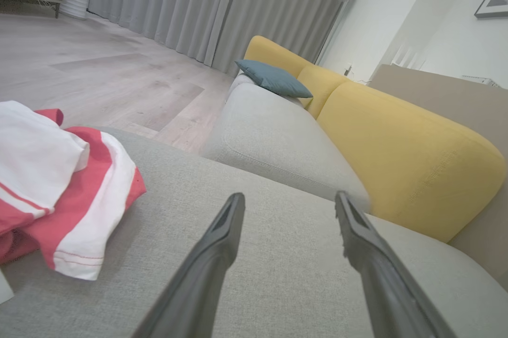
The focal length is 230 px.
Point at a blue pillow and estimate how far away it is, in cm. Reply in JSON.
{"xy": [270, 76], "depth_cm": 163.1}
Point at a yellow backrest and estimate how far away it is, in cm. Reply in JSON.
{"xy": [429, 167], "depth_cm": 69.5}
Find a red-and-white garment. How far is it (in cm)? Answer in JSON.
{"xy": [65, 184], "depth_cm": 20.0}
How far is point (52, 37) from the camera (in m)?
1.56
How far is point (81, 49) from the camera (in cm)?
163.4
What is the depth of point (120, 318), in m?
0.17
